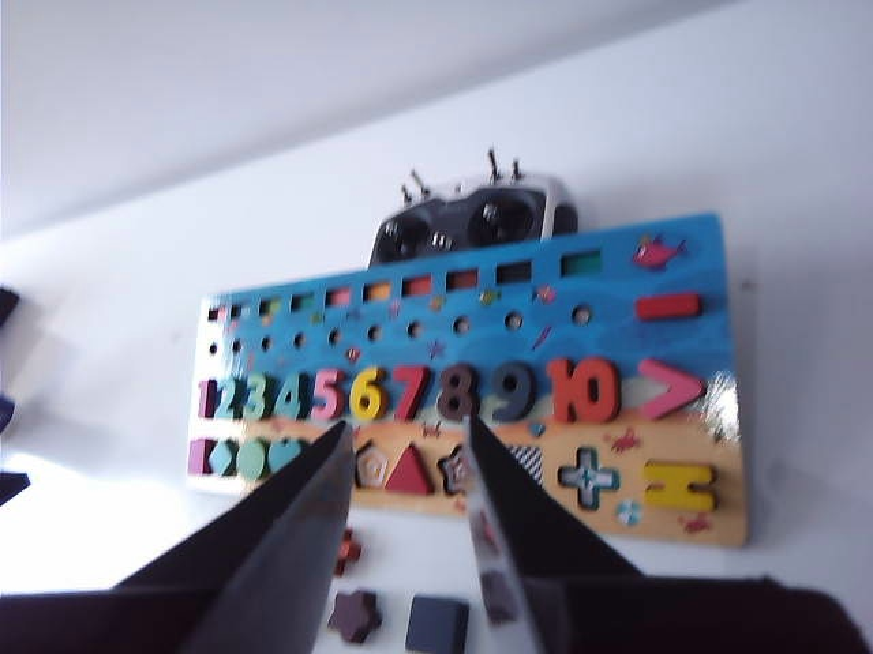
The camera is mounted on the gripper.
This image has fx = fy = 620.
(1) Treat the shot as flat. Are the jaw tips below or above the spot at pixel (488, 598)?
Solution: Above
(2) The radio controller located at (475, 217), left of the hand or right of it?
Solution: Right
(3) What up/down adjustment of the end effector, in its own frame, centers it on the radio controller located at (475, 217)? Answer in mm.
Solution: Down: 37 mm
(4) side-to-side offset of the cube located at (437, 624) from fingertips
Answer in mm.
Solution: Right: 5 mm
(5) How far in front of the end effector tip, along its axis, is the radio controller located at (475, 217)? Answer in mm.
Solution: 332 mm
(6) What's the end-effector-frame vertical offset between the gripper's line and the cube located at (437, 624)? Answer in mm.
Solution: Down: 222 mm
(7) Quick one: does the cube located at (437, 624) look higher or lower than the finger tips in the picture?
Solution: Lower
